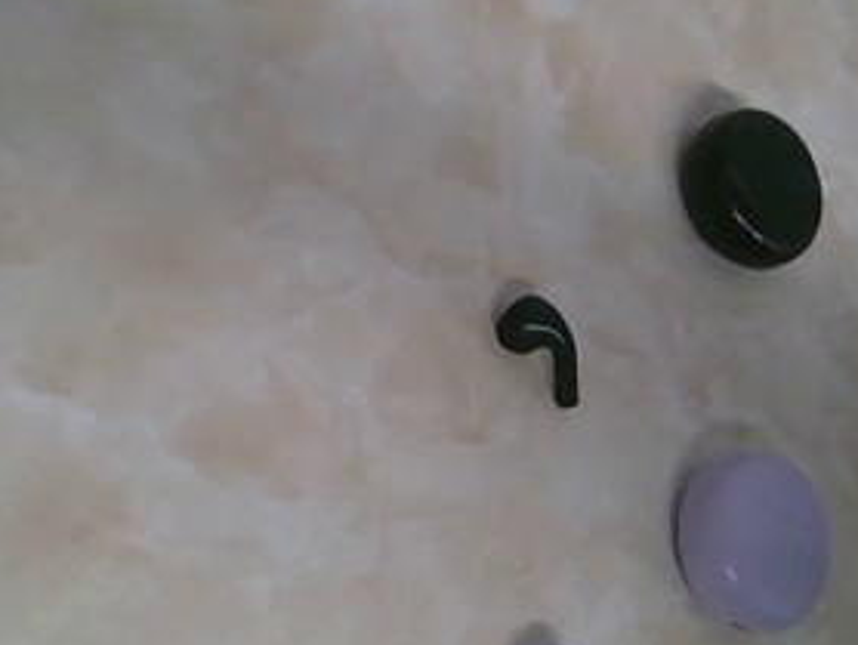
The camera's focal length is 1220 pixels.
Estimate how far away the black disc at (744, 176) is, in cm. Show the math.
Actual size ≈ 4.8 cm
Edges: (714, 115), (787, 262)
Size in the image = sqrt((787 - 714)^2 + (262 - 115)^2) = 164 px
Depth = focal length * actual size / size in the image = 1220 * 4.8 / 164 = 35.7 cm
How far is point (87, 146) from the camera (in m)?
0.264
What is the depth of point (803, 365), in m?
0.381
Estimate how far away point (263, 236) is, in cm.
28.4
